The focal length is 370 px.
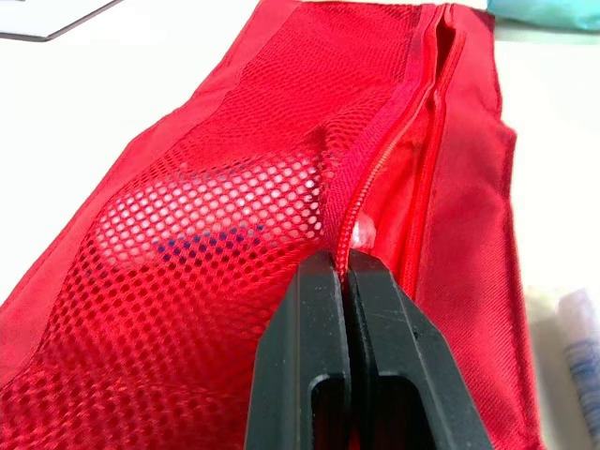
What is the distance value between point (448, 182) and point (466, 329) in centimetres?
6.5

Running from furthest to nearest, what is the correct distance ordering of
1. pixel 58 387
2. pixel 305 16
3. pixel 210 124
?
pixel 305 16 > pixel 210 124 > pixel 58 387

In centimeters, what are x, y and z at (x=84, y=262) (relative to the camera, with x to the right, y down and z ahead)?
(-7.2, 1.1, 12.2)

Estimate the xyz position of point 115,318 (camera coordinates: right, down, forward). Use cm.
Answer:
(-5.4, 2.6, 10.6)

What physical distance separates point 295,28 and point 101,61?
0.624ft

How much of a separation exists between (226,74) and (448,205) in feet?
0.520

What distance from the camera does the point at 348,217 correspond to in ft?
0.313

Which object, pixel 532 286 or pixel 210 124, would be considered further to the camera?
pixel 210 124

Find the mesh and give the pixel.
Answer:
(197, 225)

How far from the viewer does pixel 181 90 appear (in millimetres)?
258

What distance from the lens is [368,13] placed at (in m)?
0.240

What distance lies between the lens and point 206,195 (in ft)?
0.396

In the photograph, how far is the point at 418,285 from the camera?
119 millimetres

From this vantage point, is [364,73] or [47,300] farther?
[364,73]

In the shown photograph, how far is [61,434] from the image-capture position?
0.299 feet

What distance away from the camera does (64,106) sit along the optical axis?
0.265 meters

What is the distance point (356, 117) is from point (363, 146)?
1.21 inches

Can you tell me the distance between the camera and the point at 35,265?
0.492 feet
